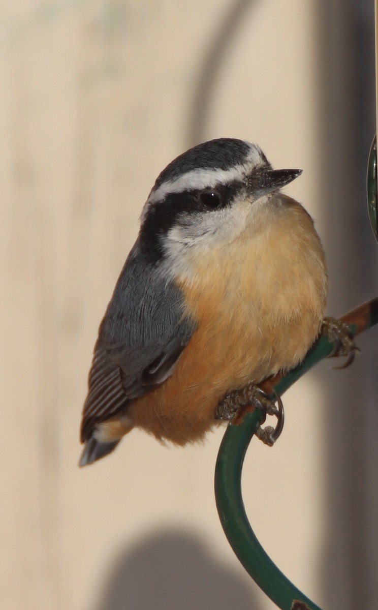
The surface at 349,70 vs the bird, which is nearer the lens?
a) the surface at 349,70
b) the bird

b

What's the z-distance of the surface at 242,57 from the camera?
a) 23.5 centimeters
b) 34.6 centimeters
c) 10.8 centimeters
d) 15.9 centimeters

b

I want to know how far the surface at 170,4 is from the camera.
a) 34.3 centimeters
b) 16.3 centimeters
c) 72.4 centimeters

a

what depth is the surface at 35,90 at
a) 106.7 centimeters
b) 34.1 centimeters
c) 60.3 centimeters
d) 188.8 centimeters

b

